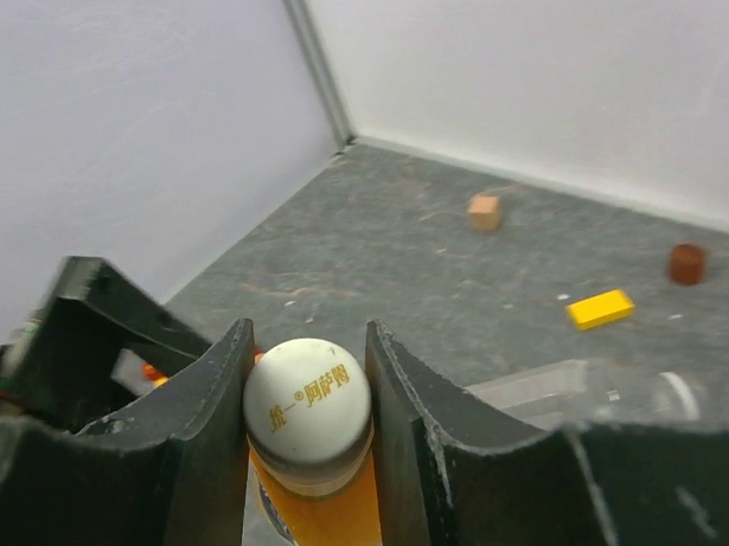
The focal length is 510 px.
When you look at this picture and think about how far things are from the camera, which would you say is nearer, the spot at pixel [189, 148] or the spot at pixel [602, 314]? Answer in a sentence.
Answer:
Of the spot at pixel [189, 148] and the spot at pixel [602, 314], the shallower in depth is the spot at pixel [602, 314].
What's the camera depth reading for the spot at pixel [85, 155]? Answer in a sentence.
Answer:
Measured from the camera, the spot at pixel [85, 155] is 67cm away.
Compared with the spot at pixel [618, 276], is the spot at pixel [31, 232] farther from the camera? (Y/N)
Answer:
Y
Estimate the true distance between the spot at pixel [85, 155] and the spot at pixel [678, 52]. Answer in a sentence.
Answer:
The spot at pixel [85, 155] and the spot at pixel [678, 52] are 69cm apart.
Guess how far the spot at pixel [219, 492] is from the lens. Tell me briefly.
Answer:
The spot at pixel [219, 492] sits 9cm from the camera.
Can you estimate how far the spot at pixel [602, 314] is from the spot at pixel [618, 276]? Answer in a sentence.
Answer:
The distance separating the spot at pixel [618, 276] and the spot at pixel [602, 314] is roughly 6cm.
